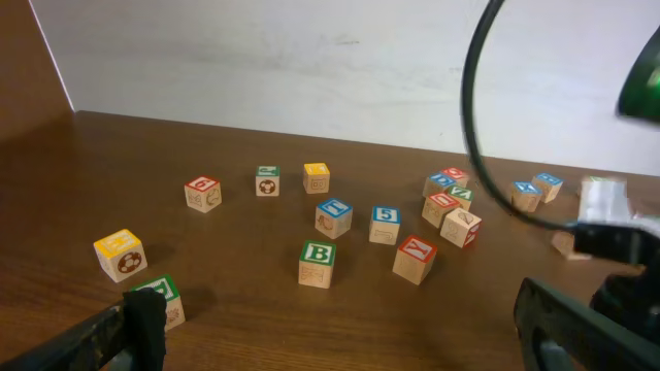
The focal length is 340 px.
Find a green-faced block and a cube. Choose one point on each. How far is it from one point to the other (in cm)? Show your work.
Green-faced block: pixel (317, 254), depth ≈ 31.5 cm
Cube: pixel (120, 251), depth ≈ 29.7 cm
Gap across the image ≈ 17.6 cm
Depth gap = 31.5 − 29.7 = 1.8 cm
Distance = √(gap across the image² + depth gap²) = √(17.6² + 1.8²) = 17.7 cm
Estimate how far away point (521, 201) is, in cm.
45.2
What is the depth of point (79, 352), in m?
0.064
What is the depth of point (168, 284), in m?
0.269
